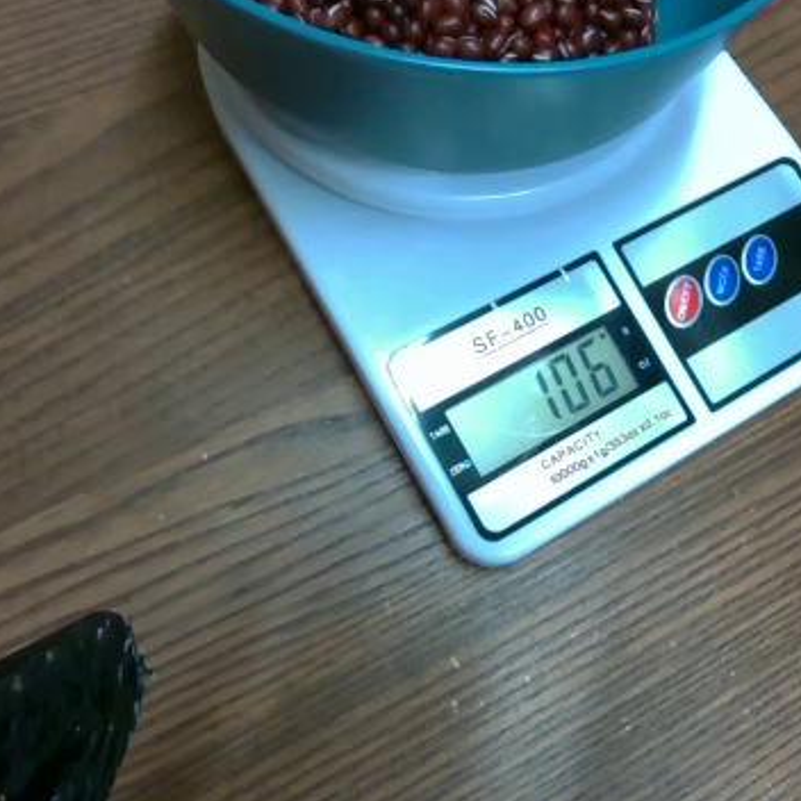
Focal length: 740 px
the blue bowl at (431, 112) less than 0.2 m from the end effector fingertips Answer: Yes
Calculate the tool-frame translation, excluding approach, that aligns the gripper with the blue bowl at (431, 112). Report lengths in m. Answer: 0.013 m left, 0.059 m up
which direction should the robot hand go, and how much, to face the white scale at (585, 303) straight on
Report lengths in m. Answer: 0.024 m right, 0.004 m up
